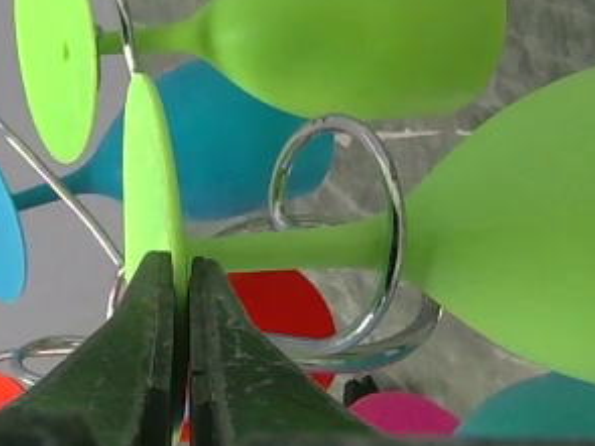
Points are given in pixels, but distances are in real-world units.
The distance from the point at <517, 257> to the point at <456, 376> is 43.3 cm.
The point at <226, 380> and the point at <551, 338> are 10.4 cm apart.
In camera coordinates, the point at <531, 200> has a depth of 16.1 cm.
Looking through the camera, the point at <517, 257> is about 16.2 cm away.
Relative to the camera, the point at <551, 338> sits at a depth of 16.9 cm.
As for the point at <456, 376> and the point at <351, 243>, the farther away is the point at <456, 376>.
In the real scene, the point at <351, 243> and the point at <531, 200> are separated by 3.6 cm, point to point.
